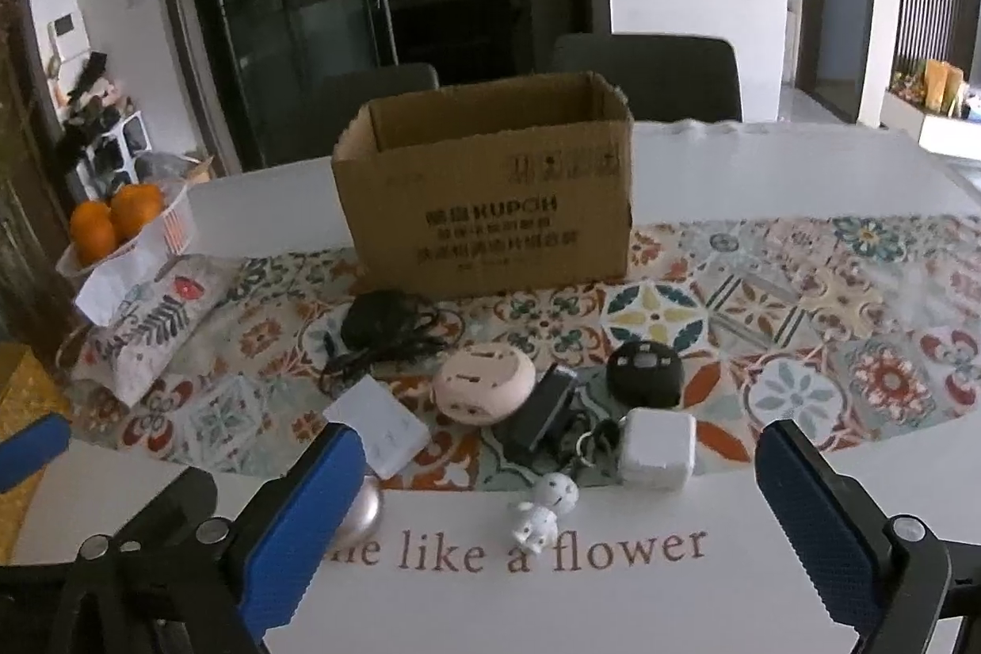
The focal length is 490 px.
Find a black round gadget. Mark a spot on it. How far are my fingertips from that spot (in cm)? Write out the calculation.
Where the fingertips would meet: at (562, 422), depth ≈ 12.9 cm
Black round gadget: at (645, 372), depth ≈ 32.2 cm
Forward = object depth - fingertip depth = 32.2 - 12.9 = 19.3 cm
Right of the fingertips ≈ 5.8 cm
Down from the fingertips ≈ 2.1 cm
Straight-line distance = √(forward² + right² + down²) = √(19.3² + 5.8² + 2.1²) = 20.3 cm
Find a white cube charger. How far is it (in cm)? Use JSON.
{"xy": [658, 441], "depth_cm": 27.6}
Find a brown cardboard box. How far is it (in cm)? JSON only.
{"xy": [469, 190], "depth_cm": 35.9}
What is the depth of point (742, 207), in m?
0.53
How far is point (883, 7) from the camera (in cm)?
197.8
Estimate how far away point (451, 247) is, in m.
0.39
